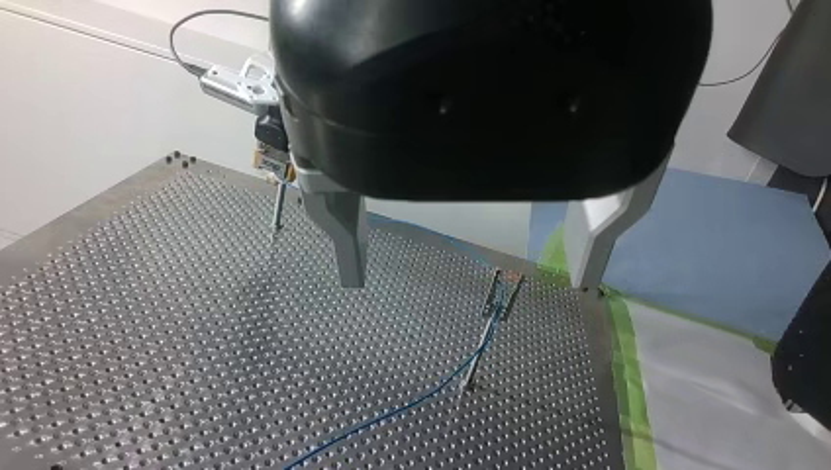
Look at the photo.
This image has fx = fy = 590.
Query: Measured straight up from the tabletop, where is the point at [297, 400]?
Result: 0.0cm
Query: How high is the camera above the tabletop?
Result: 47.6cm
